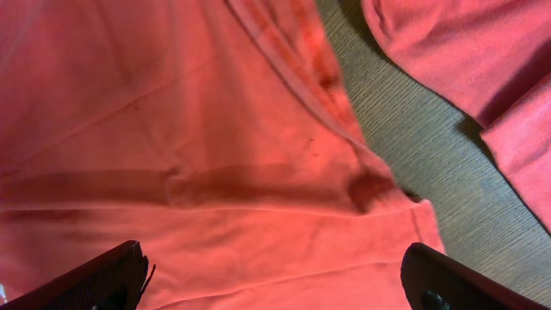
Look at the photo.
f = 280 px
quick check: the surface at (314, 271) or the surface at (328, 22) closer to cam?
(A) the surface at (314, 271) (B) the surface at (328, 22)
B
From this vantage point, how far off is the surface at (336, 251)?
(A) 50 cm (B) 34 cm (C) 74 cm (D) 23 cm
D
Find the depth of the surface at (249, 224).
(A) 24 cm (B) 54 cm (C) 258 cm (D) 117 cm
A
